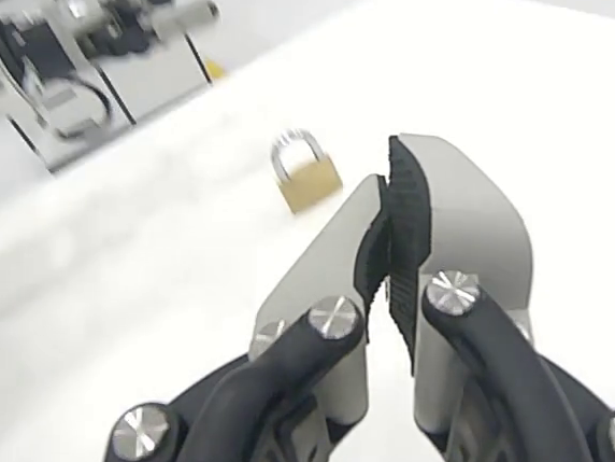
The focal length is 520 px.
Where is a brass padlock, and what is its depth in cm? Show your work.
Location: (304, 186)
Edge pixels: (279, 179), (327, 155)
Apparent size = sqrt((327 - 279)**2 + (179 - 155)**2) = 54 px
True size ~ 4.0 cm
Distance from the camera = focal length * true size / apparent size = 520 * 4.0 / 54 = 38.5 cm
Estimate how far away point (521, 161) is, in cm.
36.0
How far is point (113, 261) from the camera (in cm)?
41.6
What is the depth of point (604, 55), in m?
0.43
